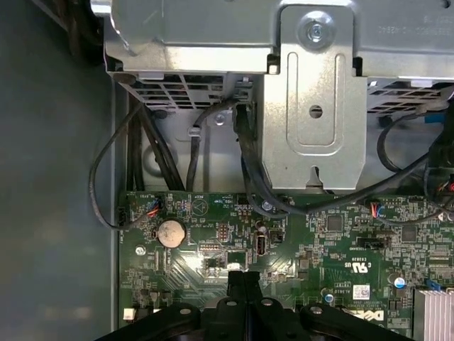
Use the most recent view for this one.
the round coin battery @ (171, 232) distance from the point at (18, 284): 4.2 inches
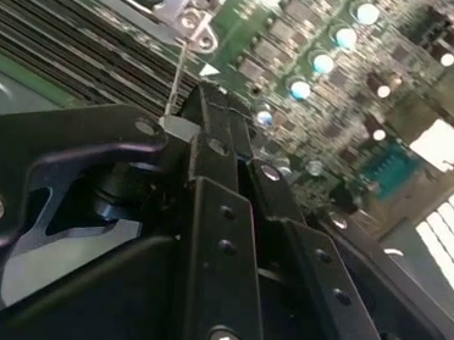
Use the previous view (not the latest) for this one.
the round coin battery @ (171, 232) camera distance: 8.0 inches
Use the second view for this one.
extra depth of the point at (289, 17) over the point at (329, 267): 4.3 inches
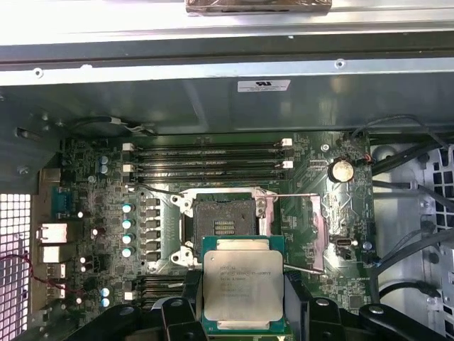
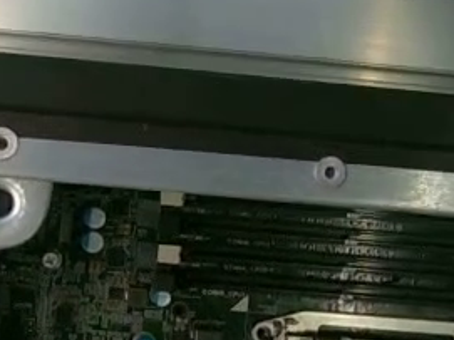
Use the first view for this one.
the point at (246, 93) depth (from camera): 6.3 inches
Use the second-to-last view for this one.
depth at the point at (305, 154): 10.7 inches
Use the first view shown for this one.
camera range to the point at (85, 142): 6.2 inches
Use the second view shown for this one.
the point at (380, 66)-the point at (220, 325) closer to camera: the point at (220, 325)
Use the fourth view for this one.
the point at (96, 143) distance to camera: 3.9 inches
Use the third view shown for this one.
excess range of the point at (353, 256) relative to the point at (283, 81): 4.1 inches
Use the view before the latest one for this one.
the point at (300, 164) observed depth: 10.7 inches
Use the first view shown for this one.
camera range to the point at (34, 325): 4.6 inches
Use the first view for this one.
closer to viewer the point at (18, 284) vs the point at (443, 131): the point at (18, 284)
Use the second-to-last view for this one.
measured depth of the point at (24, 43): 5.1 inches
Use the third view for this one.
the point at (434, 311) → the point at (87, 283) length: 13.1 inches
